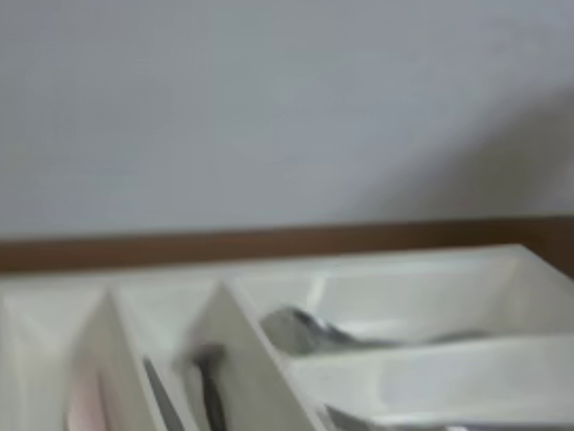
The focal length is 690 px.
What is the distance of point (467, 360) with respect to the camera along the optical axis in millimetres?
458

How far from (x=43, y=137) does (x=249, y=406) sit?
317 mm

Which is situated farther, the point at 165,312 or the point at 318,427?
the point at 165,312

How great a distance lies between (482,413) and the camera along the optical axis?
47.2cm

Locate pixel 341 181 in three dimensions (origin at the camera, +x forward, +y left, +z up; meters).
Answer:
(0.714, -0.050, 0.033)

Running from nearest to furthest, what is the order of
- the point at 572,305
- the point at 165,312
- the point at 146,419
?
1. the point at 146,419
2. the point at 165,312
3. the point at 572,305

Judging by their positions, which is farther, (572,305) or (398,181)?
(398,181)

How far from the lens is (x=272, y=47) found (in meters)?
0.633

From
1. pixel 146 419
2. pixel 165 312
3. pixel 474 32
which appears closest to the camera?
pixel 146 419

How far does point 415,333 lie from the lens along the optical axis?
1.817 feet

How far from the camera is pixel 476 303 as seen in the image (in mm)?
581

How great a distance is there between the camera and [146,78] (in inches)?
23.61

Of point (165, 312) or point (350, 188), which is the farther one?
point (350, 188)

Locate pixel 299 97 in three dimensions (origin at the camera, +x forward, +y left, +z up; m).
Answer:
(0.662, -0.008, 0.109)

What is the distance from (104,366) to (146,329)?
0.168ft

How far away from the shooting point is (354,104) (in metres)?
0.686

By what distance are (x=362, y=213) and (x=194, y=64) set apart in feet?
0.795

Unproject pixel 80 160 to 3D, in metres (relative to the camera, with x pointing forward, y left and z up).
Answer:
(0.604, 0.187, 0.051)

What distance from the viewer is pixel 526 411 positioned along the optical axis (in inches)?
19.03

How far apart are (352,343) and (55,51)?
0.338 m

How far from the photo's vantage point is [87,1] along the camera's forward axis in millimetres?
556

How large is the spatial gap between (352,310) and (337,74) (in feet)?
0.794

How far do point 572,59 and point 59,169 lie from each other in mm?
519
